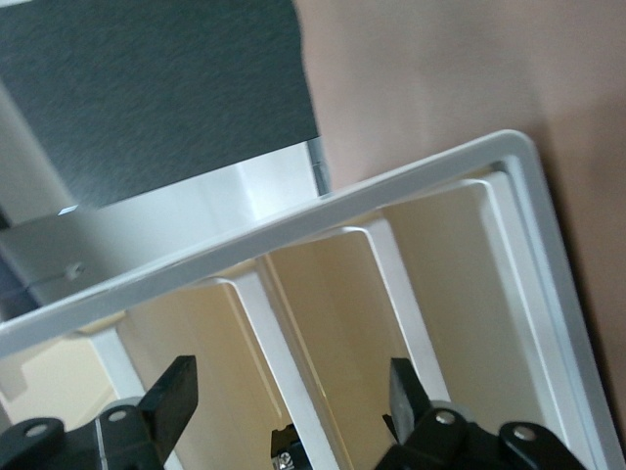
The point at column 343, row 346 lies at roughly 21.3 cm from the camera.
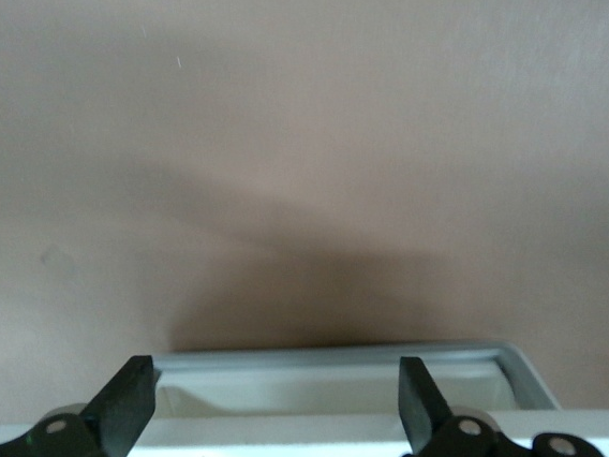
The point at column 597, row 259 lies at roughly 27.7 cm from the camera.
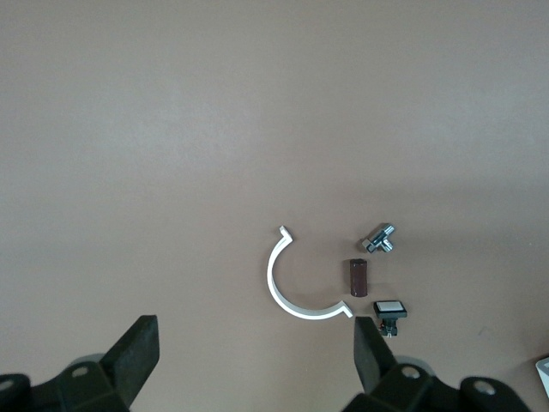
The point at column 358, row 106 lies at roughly 55.0 cm from the camera.
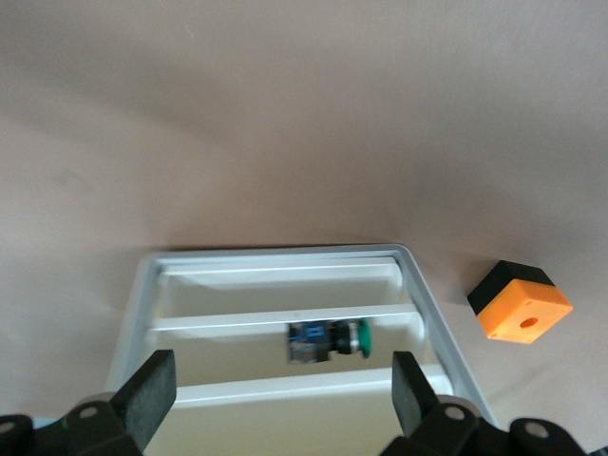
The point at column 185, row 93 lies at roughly 29.0 cm from the camera.
